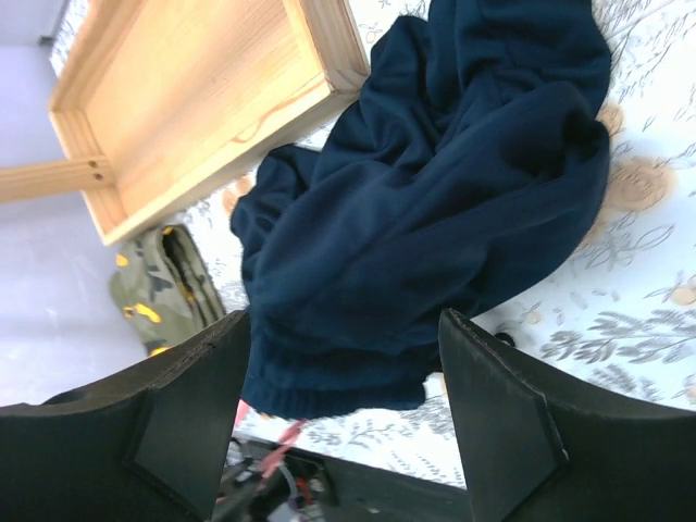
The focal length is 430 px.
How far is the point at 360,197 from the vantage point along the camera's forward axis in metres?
0.17

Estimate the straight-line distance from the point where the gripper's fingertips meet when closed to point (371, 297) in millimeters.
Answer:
16

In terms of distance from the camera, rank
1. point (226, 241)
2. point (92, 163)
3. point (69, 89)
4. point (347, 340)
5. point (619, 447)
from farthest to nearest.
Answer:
point (92, 163)
point (69, 89)
point (226, 241)
point (347, 340)
point (619, 447)

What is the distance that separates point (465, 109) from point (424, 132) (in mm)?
34

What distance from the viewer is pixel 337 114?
353mm

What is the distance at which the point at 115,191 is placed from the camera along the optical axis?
70.3cm

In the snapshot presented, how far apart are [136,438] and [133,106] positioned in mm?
619

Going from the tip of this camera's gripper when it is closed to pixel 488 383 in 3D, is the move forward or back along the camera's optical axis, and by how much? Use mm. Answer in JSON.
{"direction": "back", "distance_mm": 52}

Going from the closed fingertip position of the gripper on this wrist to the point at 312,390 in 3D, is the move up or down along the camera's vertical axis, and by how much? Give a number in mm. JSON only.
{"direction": "down", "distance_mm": 32}

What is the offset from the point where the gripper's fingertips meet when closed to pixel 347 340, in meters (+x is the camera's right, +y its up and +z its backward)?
(0.001, -0.009, -0.013)

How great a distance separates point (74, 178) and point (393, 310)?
2.218 feet

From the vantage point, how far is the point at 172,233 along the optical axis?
0.60 meters

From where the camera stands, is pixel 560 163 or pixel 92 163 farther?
pixel 92 163

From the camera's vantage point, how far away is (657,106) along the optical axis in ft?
0.72

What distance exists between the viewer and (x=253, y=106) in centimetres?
41.6

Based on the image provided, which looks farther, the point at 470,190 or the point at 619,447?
the point at 470,190

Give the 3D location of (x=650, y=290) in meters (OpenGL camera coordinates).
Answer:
(0.178, -0.015, -0.248)

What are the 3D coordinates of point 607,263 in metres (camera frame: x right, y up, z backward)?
(0.158, 0.001, -0.259)

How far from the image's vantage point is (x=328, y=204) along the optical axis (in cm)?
17.8

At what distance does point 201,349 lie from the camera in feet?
0.34

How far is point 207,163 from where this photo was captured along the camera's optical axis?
417 millimetres

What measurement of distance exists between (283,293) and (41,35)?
2.827 ft

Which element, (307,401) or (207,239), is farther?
(207,239)

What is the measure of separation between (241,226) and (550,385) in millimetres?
390

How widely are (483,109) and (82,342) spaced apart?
760mm

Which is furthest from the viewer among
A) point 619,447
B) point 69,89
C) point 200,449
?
point 69,89

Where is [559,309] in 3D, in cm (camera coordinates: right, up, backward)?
(14.3, -3.0, -28.8)
